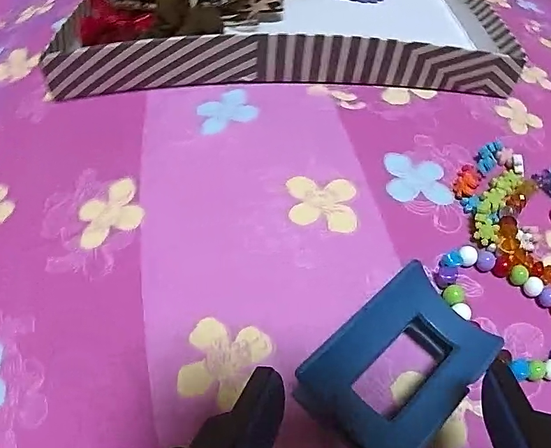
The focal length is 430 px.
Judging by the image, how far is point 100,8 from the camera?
28.7 centimetres

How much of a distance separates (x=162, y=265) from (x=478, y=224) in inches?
5.92

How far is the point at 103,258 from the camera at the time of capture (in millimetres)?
193

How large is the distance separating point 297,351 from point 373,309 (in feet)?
0.13

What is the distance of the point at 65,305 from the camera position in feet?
0.59

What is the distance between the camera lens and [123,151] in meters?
0.23

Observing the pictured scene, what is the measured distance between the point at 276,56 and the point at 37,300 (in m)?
0.19

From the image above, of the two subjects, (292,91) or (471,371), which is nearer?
(471,371)

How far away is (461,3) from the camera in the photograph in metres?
0.34

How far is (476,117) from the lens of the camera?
257 mm

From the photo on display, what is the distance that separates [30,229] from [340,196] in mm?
166

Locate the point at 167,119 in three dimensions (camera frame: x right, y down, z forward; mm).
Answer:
(-67, -63, 250)

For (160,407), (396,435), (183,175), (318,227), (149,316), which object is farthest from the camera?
(183,175)

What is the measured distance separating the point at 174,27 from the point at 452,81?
0.633 feet

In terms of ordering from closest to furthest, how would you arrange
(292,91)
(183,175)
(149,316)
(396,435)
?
(396,435)
(149,316)
(183,175)
(292,91)

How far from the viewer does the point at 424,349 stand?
162 mm

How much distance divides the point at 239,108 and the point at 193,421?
0.579 feet

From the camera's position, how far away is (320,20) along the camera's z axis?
325 mm

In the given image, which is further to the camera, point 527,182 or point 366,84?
point 366,84

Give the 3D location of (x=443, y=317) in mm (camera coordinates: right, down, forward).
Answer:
(61, 35, 148)

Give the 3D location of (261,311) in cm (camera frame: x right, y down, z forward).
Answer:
(-0.6, 3.6, 17.6)

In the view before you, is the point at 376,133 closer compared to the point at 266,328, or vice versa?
the point at 266,328

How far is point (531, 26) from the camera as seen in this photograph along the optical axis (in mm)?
368
